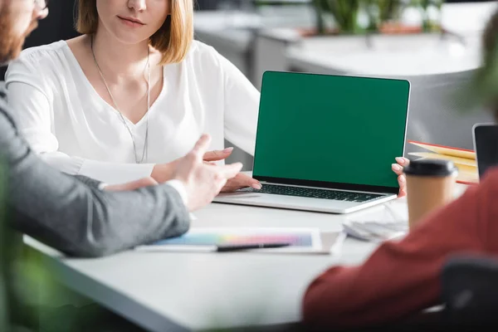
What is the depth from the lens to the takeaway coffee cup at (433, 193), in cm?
266.2
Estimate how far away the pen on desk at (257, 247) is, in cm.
259.9
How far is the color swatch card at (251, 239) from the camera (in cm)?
265.9
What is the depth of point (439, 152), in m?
3.12
